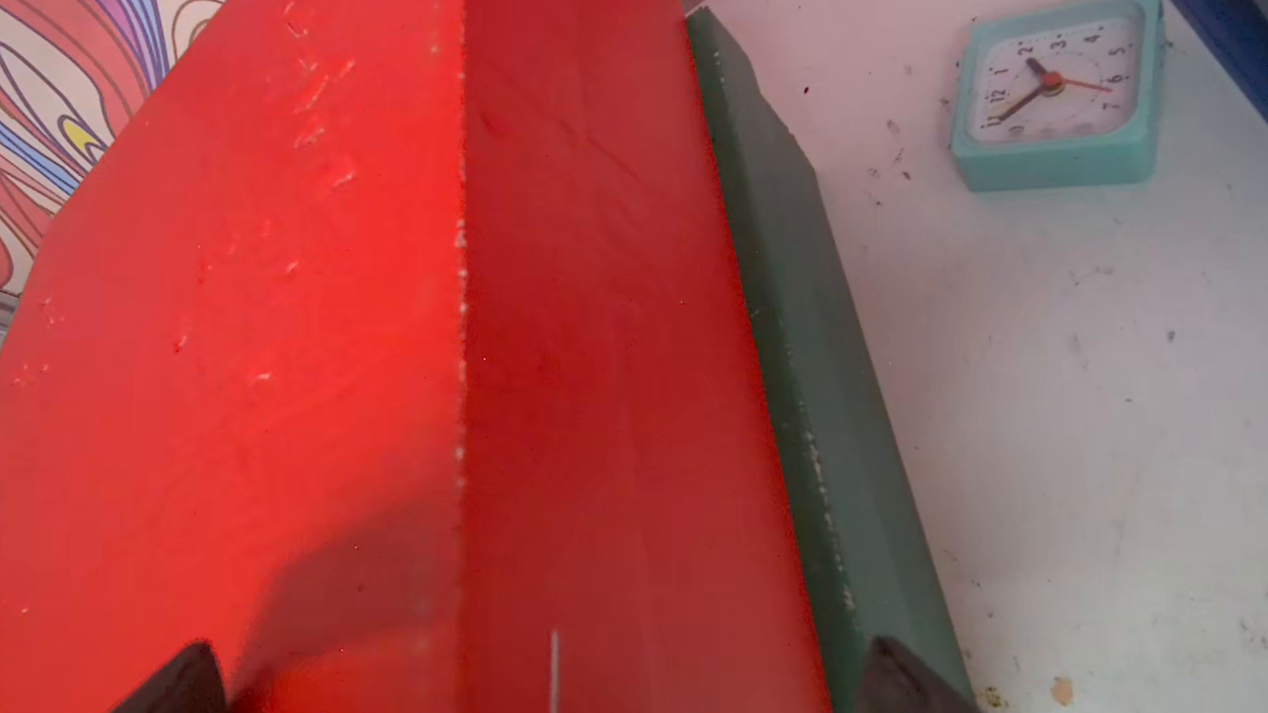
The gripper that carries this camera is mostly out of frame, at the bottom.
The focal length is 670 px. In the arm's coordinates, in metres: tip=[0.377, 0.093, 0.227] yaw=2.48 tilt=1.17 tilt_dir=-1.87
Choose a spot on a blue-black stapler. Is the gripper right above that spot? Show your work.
Blue-black stapler: pixel (1266, 0)
Spot straight below the gripper: (550, 678)
Offset right in the picture ≈ 0.159 m
Offset up in the picture ≈ 0.180 m
Picture right, in the arm's axes = (cos(yaw), sin(yaw)) = (cos(2.48), sin(2.48)) = (-0.789, 0.614)
Picture up, in the arm's axes = (-sin(yaw), cos(yaw)) = (-0.614, -0.789)
Move = offset right × picture right + offset up × picture up = 0.159 × (-0.789, 0.614) + 0.180 × (-0.614, -0.789) = (-0.236, -0.044) m
Target = tip + move = (0.377, 0.093) + (-0.236, -0.044) = (0.141, 0.049) m
Length of the move = √((-0.236)² + (-0.044)²) = 0.240 m
Lined up (within 0.02 m)? 0.240 ≥ 0.02, so no
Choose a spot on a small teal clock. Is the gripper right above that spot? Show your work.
Small teal clock: pixel (1055, 112)
Spot straight below the gripper: (550, 678)
Offset right in the picture ≈ 0.103 m
Offset up in the picture ≈ 0.185 m
Picture right, in the arm's axes = (cos(yaw), sin(yaw)) = (cos(2.48), sin(2.48)) = (-0.789, 0.614)
Picture up, in the arm's axes = (-sin(yaw), cos(yaw)) = (-0.614, -0.789)
Move = offset right × picture right + offset up × picture up = 0.103 × (-0.789, 0.614) + 0.185 × (-0.614, -0.789) = (-0.195, -0.083) m
Target = tip + move = (0.377, 0.093) + (-0.195, -0.083) = (0.182, 0.010) m
Length of the move = √((-0.195)² + (-0.083)²) = 0.212 m
Lined up (within 0.02 m)? 0.212 ≥ 0.02, so no
